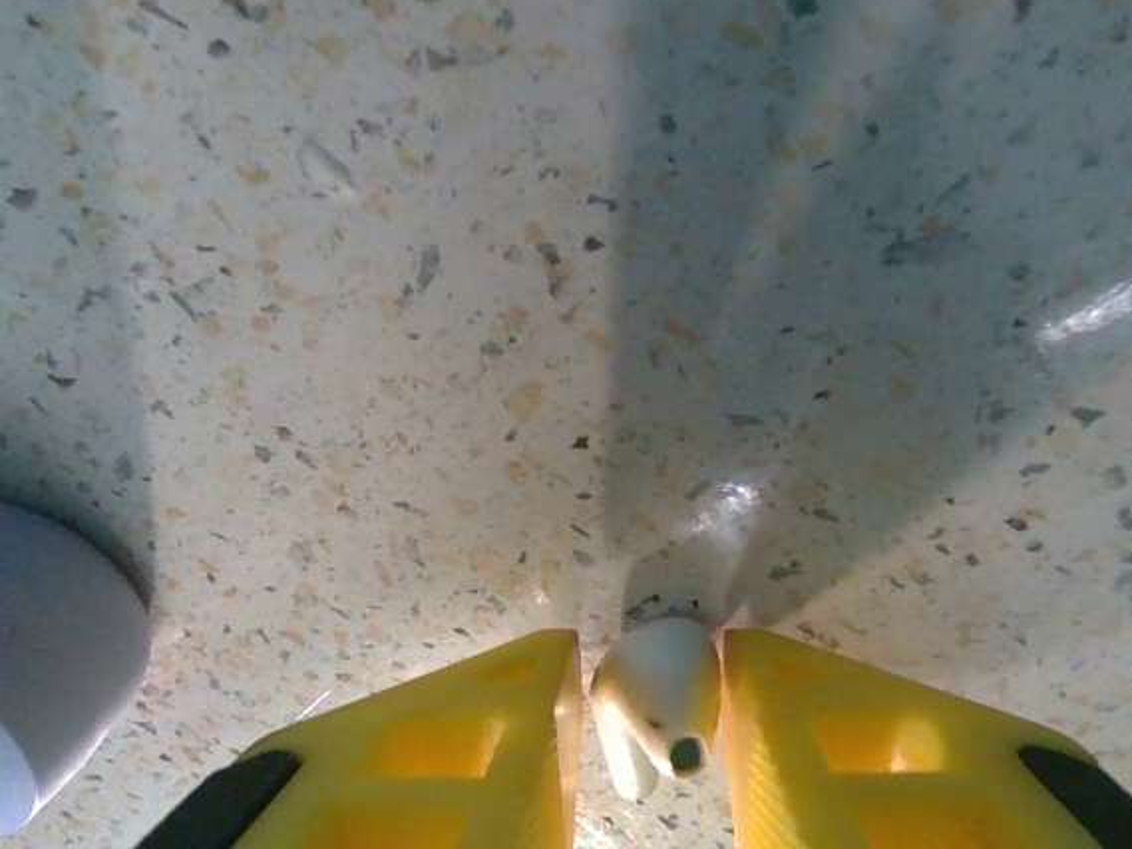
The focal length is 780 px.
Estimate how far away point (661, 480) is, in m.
0.084
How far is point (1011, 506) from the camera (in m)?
0.078
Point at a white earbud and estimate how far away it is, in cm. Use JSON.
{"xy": [665, 692], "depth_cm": 8.3}
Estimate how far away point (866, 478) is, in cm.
7.9
